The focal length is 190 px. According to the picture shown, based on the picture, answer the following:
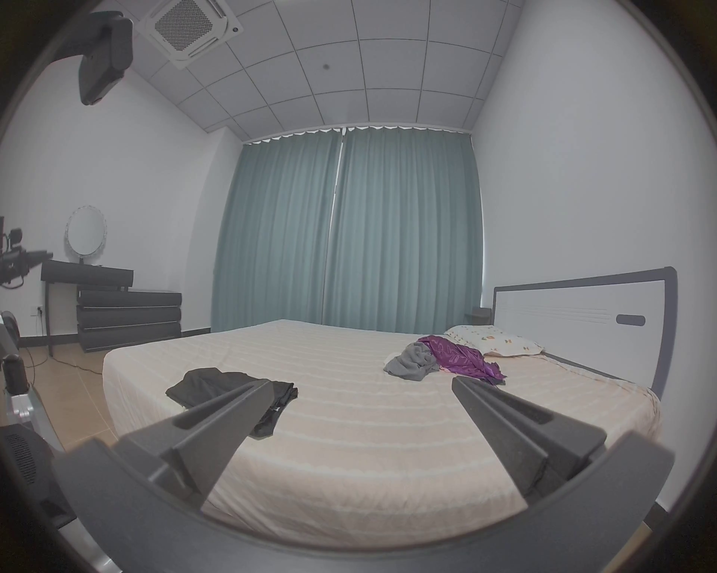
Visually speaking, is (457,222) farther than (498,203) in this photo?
Yes

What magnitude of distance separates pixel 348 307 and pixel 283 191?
1663 mm

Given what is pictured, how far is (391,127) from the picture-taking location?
6.697ft

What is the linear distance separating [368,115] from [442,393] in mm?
2828

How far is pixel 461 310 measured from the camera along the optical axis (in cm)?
188.7

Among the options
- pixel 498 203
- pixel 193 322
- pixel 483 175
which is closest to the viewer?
pixel 498 203

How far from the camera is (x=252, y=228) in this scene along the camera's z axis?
2259mm

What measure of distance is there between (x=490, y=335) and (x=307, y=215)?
6.943 ft

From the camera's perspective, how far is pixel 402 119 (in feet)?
6.244

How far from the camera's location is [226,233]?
2.320 metres

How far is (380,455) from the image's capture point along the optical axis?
0.956 ft

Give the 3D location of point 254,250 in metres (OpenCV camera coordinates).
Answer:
(-1.305, -0.456, 2.239)

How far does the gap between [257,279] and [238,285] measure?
0.314 meters

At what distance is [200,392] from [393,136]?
285.8 cm

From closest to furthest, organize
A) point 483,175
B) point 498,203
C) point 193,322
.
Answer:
point 498,203
point 483,175
point 193,322

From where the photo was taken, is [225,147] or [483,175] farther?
[225,147]

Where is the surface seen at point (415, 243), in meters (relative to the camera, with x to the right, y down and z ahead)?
(0.599, -0.452, 1.952)

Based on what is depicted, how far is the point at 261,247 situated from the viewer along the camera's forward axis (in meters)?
2.226

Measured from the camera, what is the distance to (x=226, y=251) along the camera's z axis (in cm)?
230.5

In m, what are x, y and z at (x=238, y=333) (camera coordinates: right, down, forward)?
(-0.744, 0.290, 1.063)

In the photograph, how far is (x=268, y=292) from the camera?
7.173ft

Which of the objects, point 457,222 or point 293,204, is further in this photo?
point 293,204

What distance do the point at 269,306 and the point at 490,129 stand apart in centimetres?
316.5
